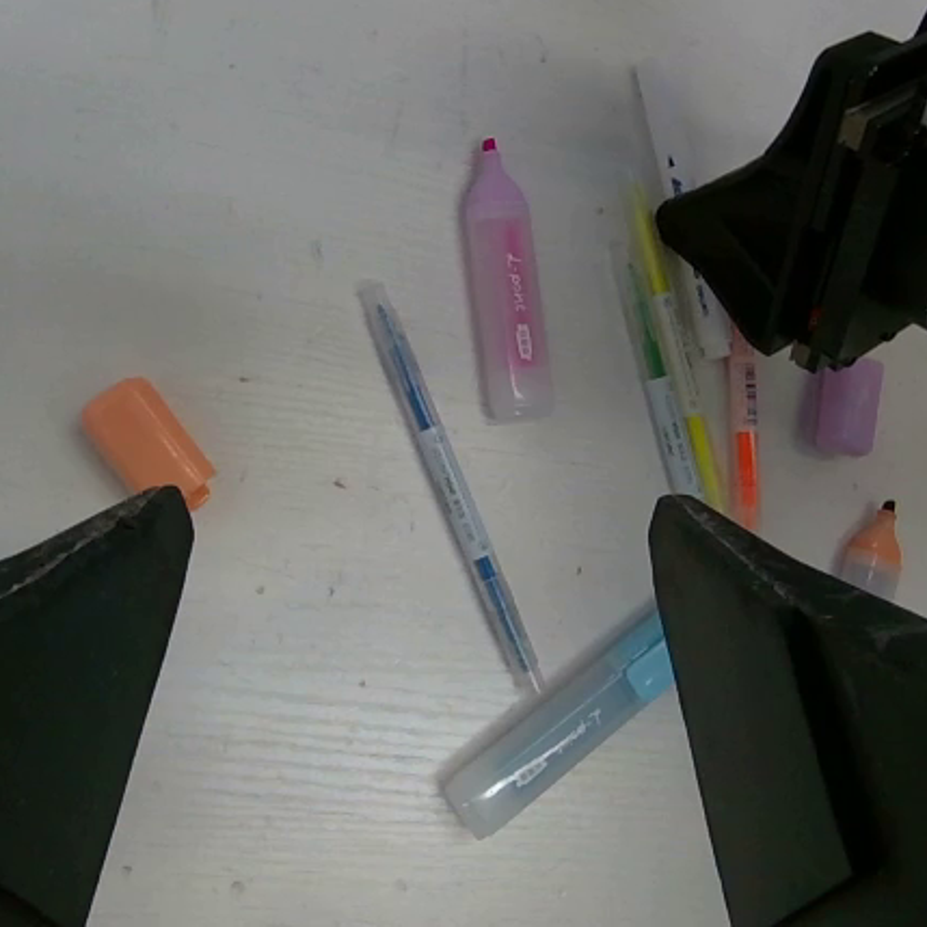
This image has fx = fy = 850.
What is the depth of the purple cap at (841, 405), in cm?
35.2
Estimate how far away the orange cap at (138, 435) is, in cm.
26.0
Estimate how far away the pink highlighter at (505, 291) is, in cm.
31.2
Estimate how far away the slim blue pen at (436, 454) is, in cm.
30.1
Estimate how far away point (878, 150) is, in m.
0.214
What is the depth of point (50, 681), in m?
0.102
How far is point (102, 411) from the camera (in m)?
0.254
